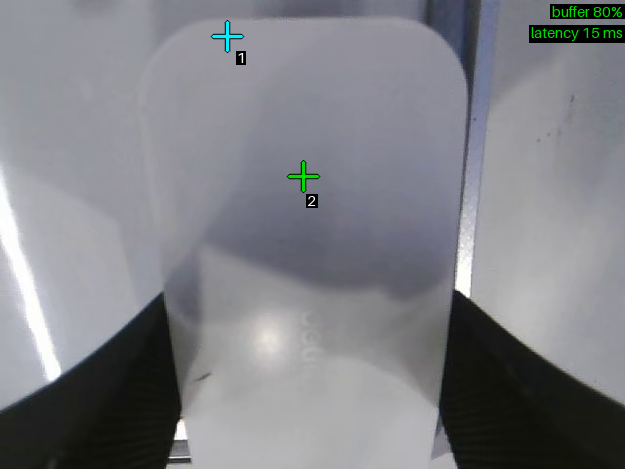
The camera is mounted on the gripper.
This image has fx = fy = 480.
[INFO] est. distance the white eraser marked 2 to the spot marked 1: 2.9 centimetres
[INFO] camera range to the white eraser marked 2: 9.2 centimetres
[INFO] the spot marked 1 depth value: 8.7 centimetres
